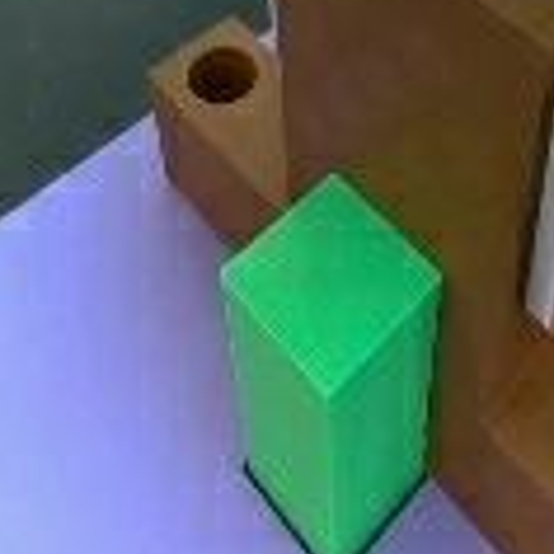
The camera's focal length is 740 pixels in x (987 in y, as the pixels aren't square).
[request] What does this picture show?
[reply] A bright green rectangular block stands on a pale lavender surface beside a brown structure with a round hole in one part.
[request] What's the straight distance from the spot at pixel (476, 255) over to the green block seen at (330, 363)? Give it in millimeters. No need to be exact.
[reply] 29
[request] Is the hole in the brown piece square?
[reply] No, the hole in the brown piece is round.
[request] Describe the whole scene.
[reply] A green block with a square top stands upright in the foreground on a pale bluish-purple surface. Behind it and to the right is a brown, wood-like structure, with a lower part that has a round hole in its top. The upper left corner is a dark grey-green background.
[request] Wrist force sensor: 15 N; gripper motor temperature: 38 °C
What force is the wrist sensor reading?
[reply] 15 N
